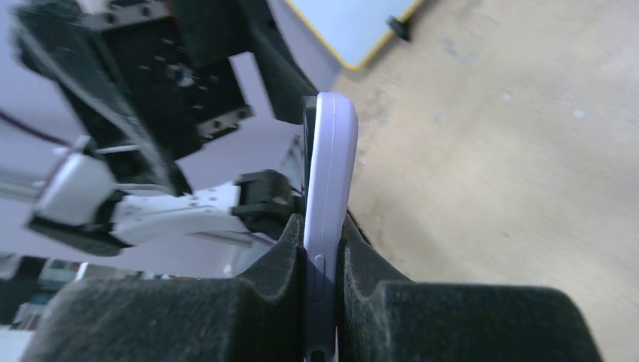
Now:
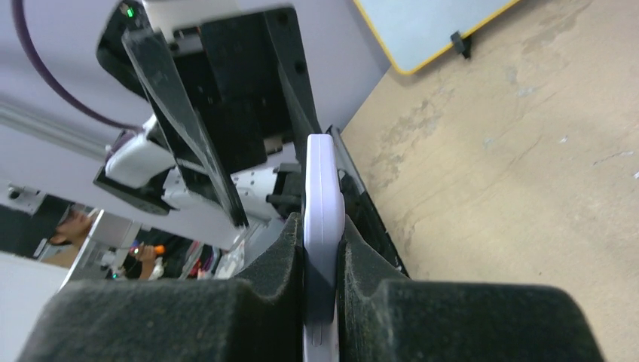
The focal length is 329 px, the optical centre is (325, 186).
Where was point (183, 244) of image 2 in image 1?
hidden
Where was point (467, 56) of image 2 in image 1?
[407, 38]
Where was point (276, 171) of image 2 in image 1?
[237, 183]
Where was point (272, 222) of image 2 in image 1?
[255, 243]
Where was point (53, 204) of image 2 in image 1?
[31, 265]
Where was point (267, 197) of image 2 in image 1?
[232, 209]
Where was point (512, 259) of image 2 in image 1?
[478, 226]
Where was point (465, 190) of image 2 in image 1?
[425, 168]
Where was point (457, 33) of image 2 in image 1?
[391, 18]
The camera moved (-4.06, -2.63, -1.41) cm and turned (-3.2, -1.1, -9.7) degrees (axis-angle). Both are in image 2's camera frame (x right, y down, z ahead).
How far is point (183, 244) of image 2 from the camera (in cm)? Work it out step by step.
In image 1: hidden, so can't triangulate
Depth by eye ≈ 171.4 cm
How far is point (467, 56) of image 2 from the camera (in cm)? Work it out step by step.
In image 1: (407, 38)
Lens distortion: small
With the camera's turn undone = (407, 38) rotated by (3.2, 1.1, 9.7) degrees = (442, 32)
Disparity in x = 442 − 467 = -25 px
Pixels from centre = 442 − 325 = 117 px
Depth = (focal length × move right − pixels from centre × move ahead) / disparity = (329 × (-4.06) − 117 × (-1.41)) / (-25) = (-1335.74 − (-164.97)) / (-25) = -1170.77 / (-25) = 46.8 cm
